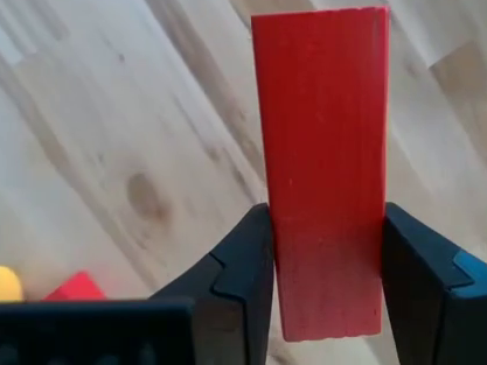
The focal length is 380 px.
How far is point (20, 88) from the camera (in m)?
0.223
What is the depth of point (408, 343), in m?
0.079
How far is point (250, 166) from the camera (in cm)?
23.8
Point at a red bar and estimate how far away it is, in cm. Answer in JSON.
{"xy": [322, 167], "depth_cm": 8.8}
